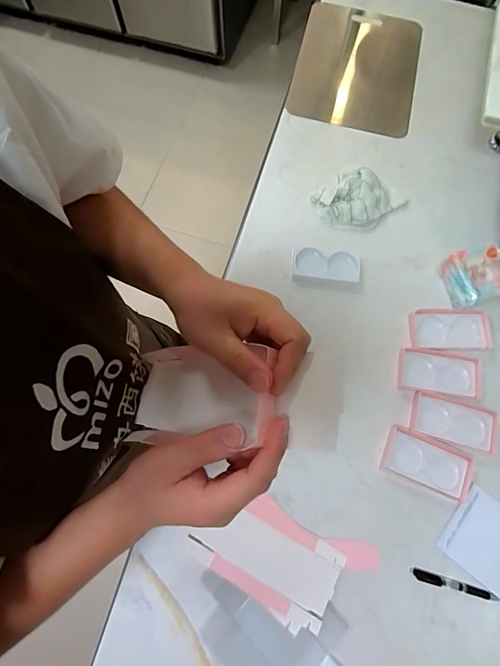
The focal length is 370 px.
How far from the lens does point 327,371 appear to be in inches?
29.30

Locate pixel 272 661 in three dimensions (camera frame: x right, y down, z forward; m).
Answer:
(0.035, 0.514, 0.576)

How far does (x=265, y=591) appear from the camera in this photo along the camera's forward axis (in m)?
0.594

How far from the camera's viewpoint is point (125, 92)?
2.077 m

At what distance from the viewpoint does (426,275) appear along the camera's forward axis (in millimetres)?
780

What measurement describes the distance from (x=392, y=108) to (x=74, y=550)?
1.254 m

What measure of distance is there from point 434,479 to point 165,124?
224.8 centimetres

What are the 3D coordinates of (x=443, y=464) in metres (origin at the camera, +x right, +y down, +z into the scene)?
(0.344, 0.234, 0.655)

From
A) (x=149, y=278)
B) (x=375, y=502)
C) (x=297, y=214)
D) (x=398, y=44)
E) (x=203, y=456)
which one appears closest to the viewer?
(x=203, y=456)

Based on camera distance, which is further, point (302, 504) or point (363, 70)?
point (363, 70)

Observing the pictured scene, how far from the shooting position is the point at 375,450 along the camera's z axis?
26.54 inches

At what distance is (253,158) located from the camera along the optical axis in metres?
2.123

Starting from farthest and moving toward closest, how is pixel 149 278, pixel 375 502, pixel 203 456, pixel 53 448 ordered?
pixel 375 502, pixel 149 278, pixel 53 448, pixel 203 456

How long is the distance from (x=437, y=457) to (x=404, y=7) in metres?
1.228

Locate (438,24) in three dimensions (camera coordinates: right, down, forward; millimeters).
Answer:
(537, -878, 1047)

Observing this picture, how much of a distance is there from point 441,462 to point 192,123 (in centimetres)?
220.3

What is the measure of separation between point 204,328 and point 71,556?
21.8 centimetres

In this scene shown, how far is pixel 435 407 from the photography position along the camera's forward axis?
684mm

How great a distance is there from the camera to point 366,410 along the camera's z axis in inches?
27.94

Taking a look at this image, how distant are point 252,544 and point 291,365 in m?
0.479

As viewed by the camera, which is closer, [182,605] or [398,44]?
[182,605]

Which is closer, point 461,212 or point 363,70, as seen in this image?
point 461,212

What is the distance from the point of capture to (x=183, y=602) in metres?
0.587
